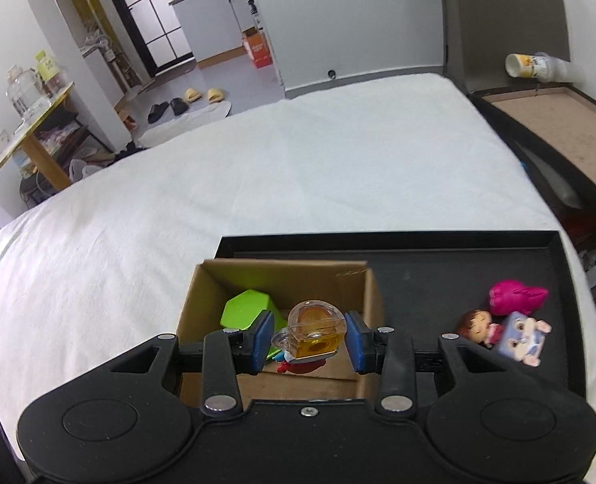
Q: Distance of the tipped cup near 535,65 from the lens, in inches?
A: Somewhere near 16.8 in.
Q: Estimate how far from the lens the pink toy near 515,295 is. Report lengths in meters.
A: Roughly 0.213 m from the viewpoint.
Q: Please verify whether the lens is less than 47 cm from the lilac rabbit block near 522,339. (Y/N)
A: Y
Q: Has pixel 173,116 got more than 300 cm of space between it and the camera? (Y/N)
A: N
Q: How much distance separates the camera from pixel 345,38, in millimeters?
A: Pixel 345,38 sits about 1180 mm away.
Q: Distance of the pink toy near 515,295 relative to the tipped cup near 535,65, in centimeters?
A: 60.8 cm or so.
